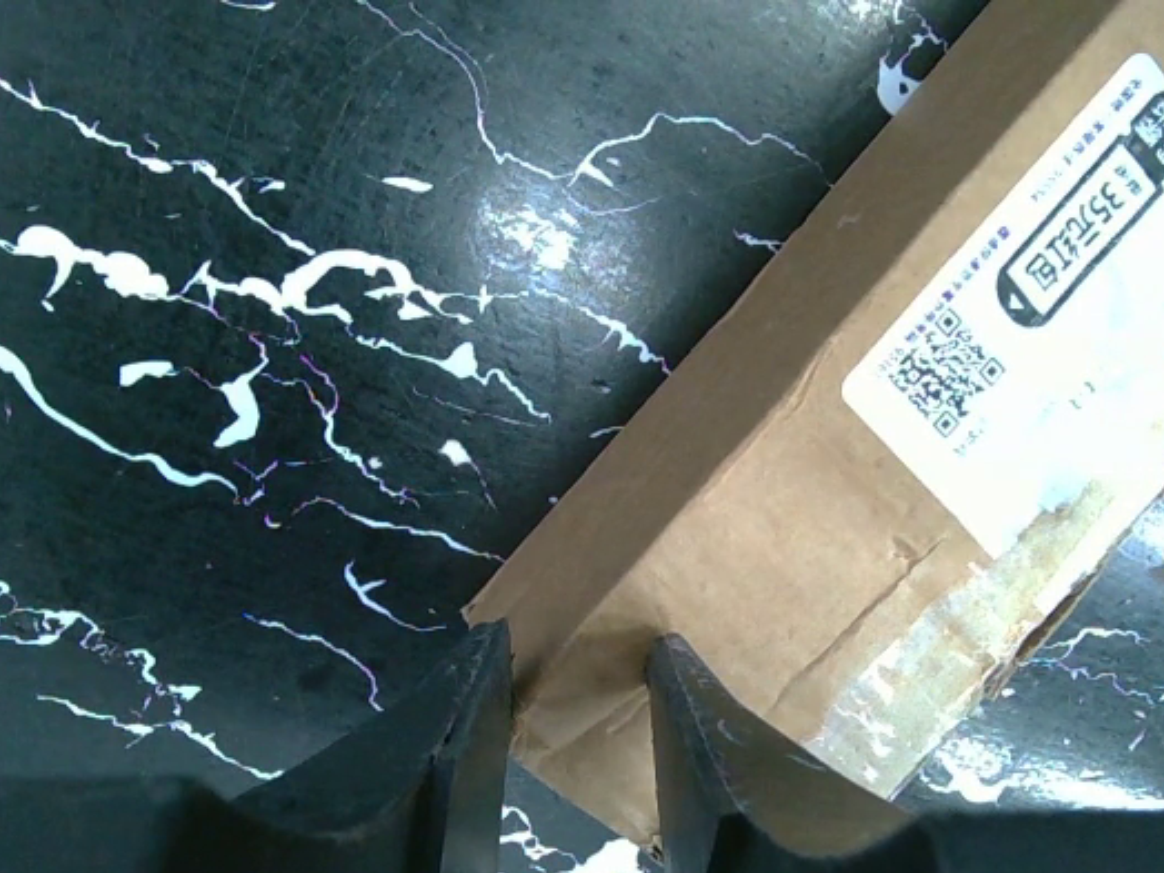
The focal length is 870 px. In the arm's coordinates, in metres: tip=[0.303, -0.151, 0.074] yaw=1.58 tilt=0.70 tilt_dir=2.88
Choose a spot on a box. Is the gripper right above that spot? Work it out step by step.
Box: pixel (887, 472)
Spot straight below the gripper: (585, 653)
Error right in the picture ≈ 0.051 m
Error up in the picture ≈ 0.031 m
Picture right, in the arm's axes = (cos(yaw), sin(yaw)) = (cos(1.58), sin(1.58)) = (-0.009, 1.000)
Picture up, in the arm's axes = (-sin(yaw), cos(yaw)) = (-1.000, -0.009)
Move = error right × picture right + error up × picture up = 0.051 × (-0.009, 1.000) + 0.031 × (-1.000, -0.009) = (-0.031, 0.051) m
New position = tip + move = (0.303, -0.151) + (-0.031, 0.051) = (0.272, -0.100) m
Distance to move = √((-0.031)² + 0.051²) = 0.060 m
Lined up (within 0.02 m)? 0.060 ≥ 0.02, so no
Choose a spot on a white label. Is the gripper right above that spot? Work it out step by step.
White label: pixel (1069, 332)
Spot straight below the gripper: (585, 653)
Error right in the picture ≈ 0.084 m
Error up in the picture ≈ 0.055 m
Picture right, in the arm's axes = (cos(yaw), sin(yaw)) = (cos(1.58), sin(1.58)) = (-0.009, 1.000)
Picture up, in the arm's axes = (-sin(yaw), cos(yaw)) = (-1.000, -0.009)
Move = error right × picture right + error up × picture up = 0.084 × (-0.009, 1.000) + 0.055 × (-1.000, -0.009) = (-0.056, 0.084) m
New position = tip + move = (0.303, -0.151) + (-0.056, 0.084) = (0.247, -0.067) m
Distance to move = √((-0.056)² + 0.084²) = 0.101 m
Lined up (within 0.02 m)? 0.101 ≥ 0.02, so no
